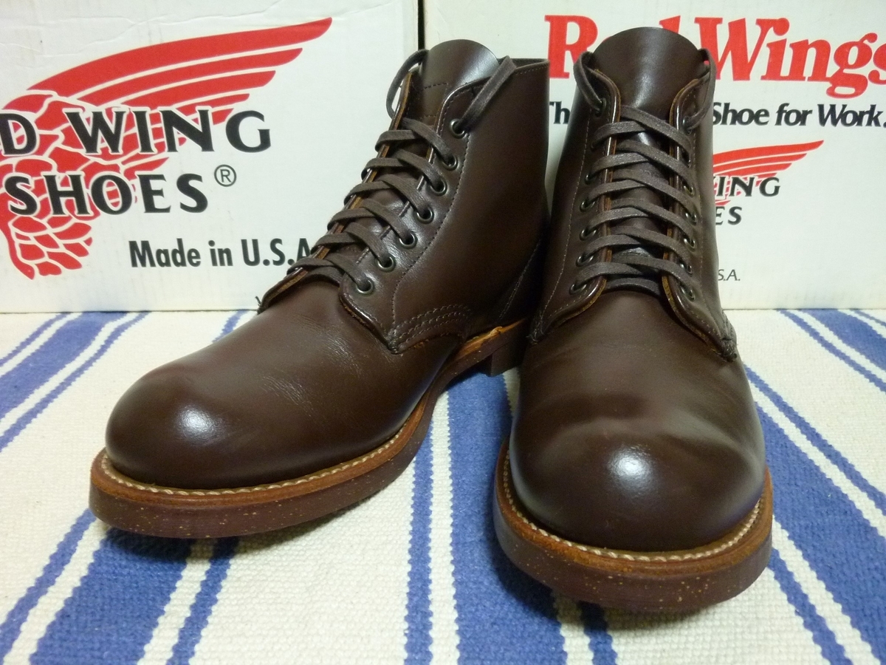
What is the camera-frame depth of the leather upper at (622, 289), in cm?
28.9
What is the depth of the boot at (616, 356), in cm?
29.4
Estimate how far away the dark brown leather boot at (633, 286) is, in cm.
29.4
